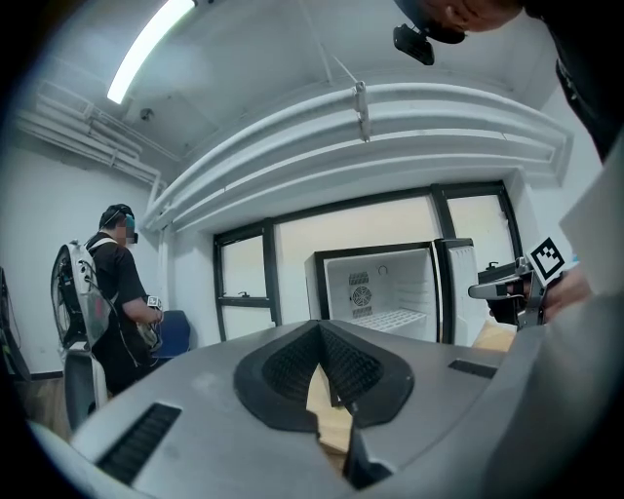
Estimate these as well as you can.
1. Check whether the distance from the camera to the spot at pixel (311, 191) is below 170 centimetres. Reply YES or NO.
YES.
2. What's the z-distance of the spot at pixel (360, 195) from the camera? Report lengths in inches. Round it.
~49 inches.
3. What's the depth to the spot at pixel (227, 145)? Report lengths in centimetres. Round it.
~76 centimetres.
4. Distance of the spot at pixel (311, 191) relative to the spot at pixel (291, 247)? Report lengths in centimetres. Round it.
~59 centimetres.
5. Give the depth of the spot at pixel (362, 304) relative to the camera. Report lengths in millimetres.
~572 millimetres.
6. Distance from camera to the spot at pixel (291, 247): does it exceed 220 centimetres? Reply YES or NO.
NO.
